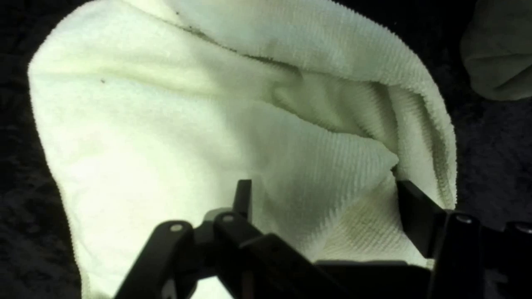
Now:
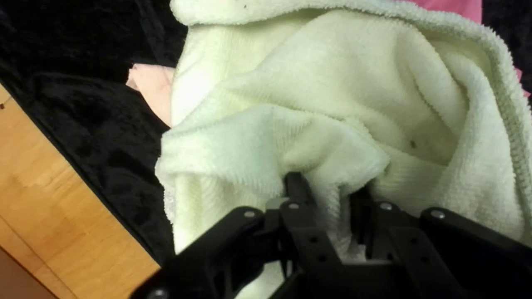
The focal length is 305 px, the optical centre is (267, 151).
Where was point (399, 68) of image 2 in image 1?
out of view
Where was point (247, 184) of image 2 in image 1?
out of view
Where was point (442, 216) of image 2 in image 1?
on the gripper
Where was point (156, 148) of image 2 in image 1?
out of view
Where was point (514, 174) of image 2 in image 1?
out of view
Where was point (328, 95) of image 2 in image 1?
out of view
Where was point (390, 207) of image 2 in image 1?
on the gripper
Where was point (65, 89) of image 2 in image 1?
out of view
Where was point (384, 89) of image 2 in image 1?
out of view
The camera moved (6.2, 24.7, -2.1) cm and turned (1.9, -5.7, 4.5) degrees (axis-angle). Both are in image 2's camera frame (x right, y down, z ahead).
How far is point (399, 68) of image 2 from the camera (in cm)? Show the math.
In image 1: out of view, so can't triangulate
Depth ≈ 14.8 cm
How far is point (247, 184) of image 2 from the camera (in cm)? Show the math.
In image 1: out of view, so can't triangulate
Depth ≈ 14.0 cm
